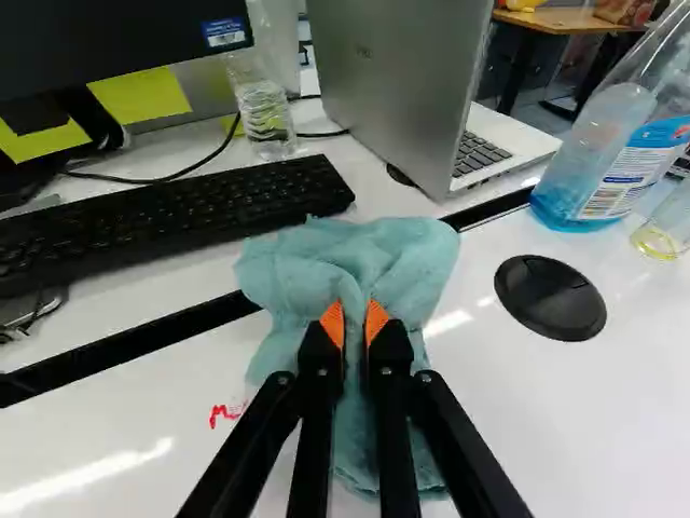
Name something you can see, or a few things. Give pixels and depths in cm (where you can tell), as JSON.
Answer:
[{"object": "laptop", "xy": [403, 86], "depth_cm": 26.0}, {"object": "clear bottle", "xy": [265, 114]}, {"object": "bunched green towel", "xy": [403, 257], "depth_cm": 18.5}, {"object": "spray bottle", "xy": [621, 151], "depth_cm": 20.4}, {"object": "keyboard", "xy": [184, 212], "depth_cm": 26.2}, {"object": "small red marker scribble", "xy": [223, 414], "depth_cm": 17.5}]

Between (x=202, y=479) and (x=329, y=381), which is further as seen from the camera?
(x=329, y=381)

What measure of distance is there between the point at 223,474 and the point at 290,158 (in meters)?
0.37

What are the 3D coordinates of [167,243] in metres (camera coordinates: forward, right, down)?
(0.239, -0.174, -0.024)

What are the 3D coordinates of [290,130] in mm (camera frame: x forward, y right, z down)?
(352, -87, -190)

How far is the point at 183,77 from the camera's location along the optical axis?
1.338ft

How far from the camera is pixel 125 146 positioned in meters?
0.41

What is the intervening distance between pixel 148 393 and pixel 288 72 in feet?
1.62

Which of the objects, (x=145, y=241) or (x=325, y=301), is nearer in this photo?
(x=325, y=301)

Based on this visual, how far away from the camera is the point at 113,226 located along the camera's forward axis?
9.74 inches

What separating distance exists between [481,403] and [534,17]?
7.452ft

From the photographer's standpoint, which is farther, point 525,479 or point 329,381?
point 525,479

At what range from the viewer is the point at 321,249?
20.0 centimetres

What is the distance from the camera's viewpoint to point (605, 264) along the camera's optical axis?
0.25 metres

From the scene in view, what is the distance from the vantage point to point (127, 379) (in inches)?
7.49

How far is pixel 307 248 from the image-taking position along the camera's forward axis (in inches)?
8.02

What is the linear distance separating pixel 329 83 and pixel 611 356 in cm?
46.6

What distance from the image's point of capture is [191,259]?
0.850 feet
